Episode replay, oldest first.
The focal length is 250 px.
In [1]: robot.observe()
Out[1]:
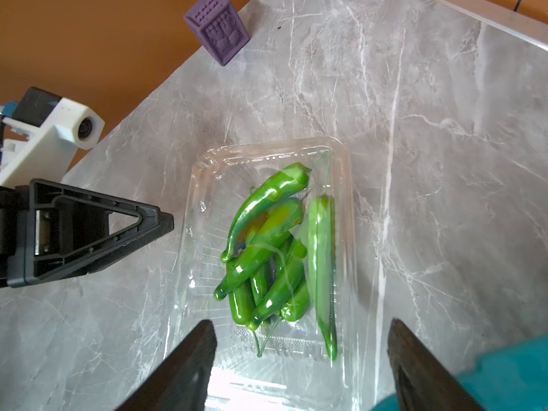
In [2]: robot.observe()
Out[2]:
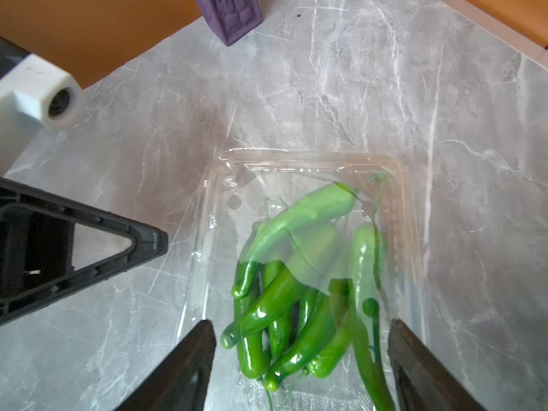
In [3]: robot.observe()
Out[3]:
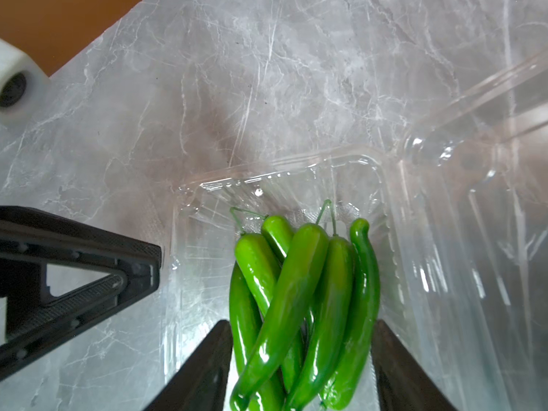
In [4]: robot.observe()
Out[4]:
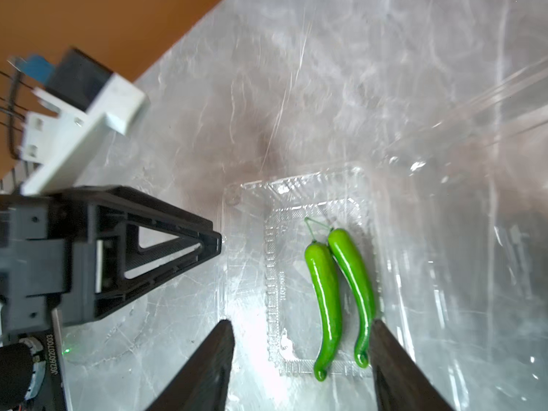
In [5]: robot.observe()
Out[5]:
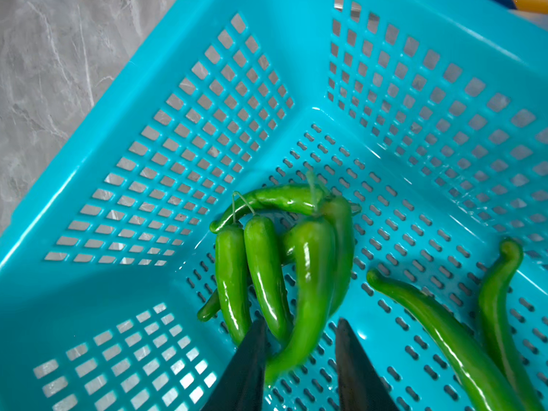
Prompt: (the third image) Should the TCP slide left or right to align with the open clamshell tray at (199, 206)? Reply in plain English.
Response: Left.

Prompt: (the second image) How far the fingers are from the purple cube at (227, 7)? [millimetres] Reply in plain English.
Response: About 318 millimeters from the purple cube at (227, 7).

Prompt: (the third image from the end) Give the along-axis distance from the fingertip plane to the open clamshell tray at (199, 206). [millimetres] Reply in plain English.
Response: 118 millimeters forward.

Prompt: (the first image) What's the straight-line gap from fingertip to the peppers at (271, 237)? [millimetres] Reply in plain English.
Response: The gap is 105 millimeters.

